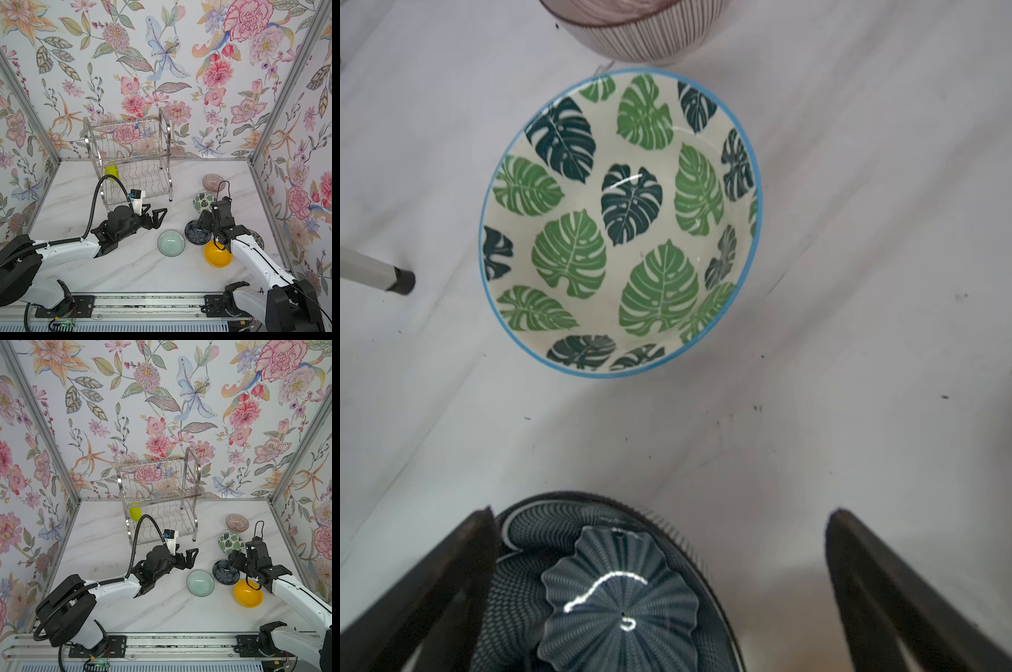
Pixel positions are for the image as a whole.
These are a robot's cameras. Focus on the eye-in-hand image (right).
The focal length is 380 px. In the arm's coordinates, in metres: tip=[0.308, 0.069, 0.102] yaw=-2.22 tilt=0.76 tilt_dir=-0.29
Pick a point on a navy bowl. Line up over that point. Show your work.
Navy bowl: pixel (615, 594)
Spot straight below the gripper: (711, 478)
Error right in the picture ≈ -0.044 m
Error up in the picture ≈ -0.047 m
Picture right, in the arm's axes = (cos(yaw), sin(yaw)) = (cos(-2.22), sin(-2.22)) = (-0.605, -0.797)
Picture up, in the arm's axes = (-sin(yaw), cos(yaw)) = (0.797, -0.605)
Move = error right × picture right + error up × picture up = -0.044 × (-0.605, -0.797) + (-0.047) × (0.797, -0.605) = (-0.011, 0.064) m
New position = tip + move = (0.308, 0.069) + (-0.011, 0.064) = (0.297, 0.133) m
Length of the move = √((-0.011)² + 0.064²) = 0.065 m
Lined up before the move (within 0.02 m)? 0.065 ≥ 0.02, so no
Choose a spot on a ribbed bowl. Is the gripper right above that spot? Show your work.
Ribbed bowl: pixel (638, 28)
Spot straight below the gripper: (711, 478)
Error right in the picture ≈ -0.013 m
Error up in the picture ≈ 0.180 m
Picture right, in the arm's axes = (cos(yaw), sin(yaw)) = (cos(-2.22), sin(-2.22)) = (-0.605, -0.797)
Picture up, in the arm's axes = (-sin(yaw), cos(yaw)) = (0.797, -0.605)
Move = error right × picture right + error up × picture up = -0.013 × (-0.605, -0.797) + 0.180 × (0.797, -0.605) = (0.151, -0.099) m
New position = tip + move = (0.308, 0.069) + (0.151, -0.099) = (0.459, -0.030) m
Length of the move = √(0.151² + (-0.099)²) = 0.181 m
Lined up (within 0.02 m)? 0.181 ≥ 0.02, so no
